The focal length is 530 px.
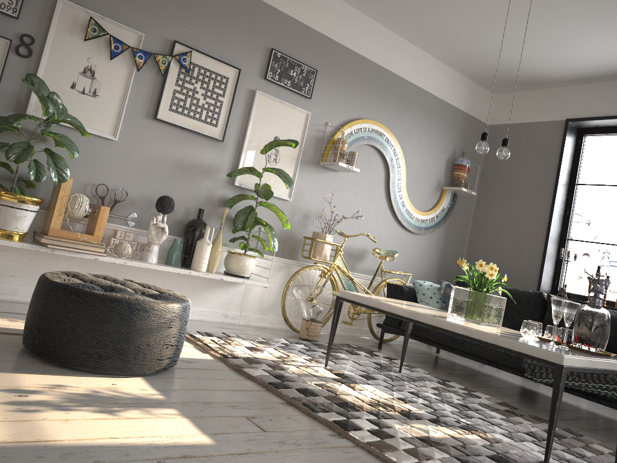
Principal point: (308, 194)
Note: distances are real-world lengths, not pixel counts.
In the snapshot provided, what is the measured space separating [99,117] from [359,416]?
8.42ft

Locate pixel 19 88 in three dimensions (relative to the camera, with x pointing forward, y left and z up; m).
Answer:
(3.35, 1.82, 0.67)

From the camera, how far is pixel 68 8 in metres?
3.48

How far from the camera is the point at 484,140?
123 inches

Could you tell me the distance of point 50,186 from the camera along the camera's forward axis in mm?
3485

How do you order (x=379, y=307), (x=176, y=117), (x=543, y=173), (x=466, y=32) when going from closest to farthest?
1. (x=379, y=307)
2. (x=176, y=117)
3. (x=466, y=32)
4. (x=543, y=173)

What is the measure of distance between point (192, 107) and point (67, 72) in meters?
0.90

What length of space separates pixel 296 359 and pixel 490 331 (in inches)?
51.1

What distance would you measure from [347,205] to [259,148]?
3.69 ft

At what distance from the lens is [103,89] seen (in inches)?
143

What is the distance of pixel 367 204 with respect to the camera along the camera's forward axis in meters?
5.21

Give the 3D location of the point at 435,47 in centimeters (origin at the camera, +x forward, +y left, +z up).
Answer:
(545, -130, 150)

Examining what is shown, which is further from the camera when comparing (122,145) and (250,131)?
(250,131)

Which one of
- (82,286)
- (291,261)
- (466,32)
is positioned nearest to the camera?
(82,286)

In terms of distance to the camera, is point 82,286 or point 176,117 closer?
point 82,286

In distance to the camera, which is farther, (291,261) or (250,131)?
(291,261)

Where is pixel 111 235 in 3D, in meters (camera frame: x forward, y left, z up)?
(3.74, 1.38, -0.28)

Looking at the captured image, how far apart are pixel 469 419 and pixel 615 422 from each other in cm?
158

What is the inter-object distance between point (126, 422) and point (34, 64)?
8.25 feet

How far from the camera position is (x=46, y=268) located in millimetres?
3494

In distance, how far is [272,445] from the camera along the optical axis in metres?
1.90

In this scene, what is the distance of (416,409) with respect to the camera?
2787 millimetres

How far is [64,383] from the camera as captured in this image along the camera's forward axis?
2.07m
